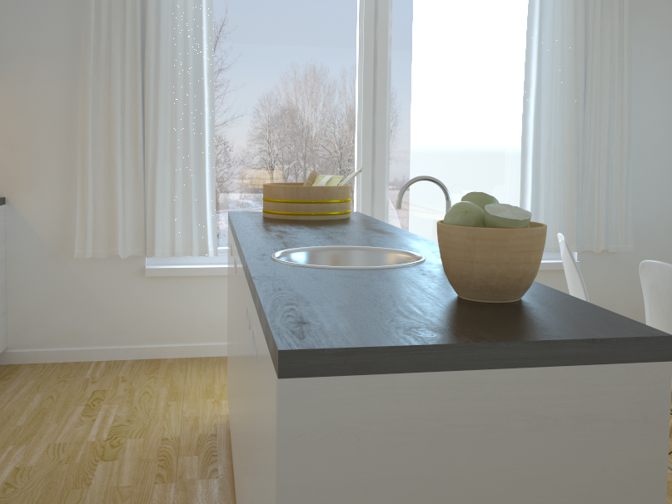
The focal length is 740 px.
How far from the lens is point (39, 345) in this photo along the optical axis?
4297 millimetres

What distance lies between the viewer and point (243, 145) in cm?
443

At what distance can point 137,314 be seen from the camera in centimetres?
437

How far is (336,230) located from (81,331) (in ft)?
7.68

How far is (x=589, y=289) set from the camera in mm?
4850

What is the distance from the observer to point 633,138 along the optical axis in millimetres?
4767

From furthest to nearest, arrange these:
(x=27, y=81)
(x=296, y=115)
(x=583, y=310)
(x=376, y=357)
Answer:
(x=296, y=115), (x=27, y=81), (x=583, y=310), (x=376, y=357)

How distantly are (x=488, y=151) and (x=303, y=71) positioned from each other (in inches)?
51.0

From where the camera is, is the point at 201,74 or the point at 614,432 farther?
the point at 201,74

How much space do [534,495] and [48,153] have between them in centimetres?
371

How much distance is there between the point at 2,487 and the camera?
2748 mm

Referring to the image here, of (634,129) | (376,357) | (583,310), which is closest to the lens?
(376,357)

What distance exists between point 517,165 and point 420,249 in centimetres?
288

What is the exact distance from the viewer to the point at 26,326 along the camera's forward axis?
4270 millimetres

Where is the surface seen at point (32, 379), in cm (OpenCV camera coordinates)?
(-161, 67, 400)

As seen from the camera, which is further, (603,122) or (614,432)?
(603,122)

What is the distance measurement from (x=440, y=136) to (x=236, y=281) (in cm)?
254

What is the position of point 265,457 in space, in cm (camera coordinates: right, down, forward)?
(-12, 34, 125)

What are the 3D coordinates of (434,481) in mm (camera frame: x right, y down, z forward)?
(142, 330, 1082)

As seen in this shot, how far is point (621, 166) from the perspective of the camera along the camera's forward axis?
4.71 m

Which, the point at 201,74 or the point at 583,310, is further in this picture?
the point at 201,74

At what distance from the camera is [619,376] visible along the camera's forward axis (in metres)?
1.11

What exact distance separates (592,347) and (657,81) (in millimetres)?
4228
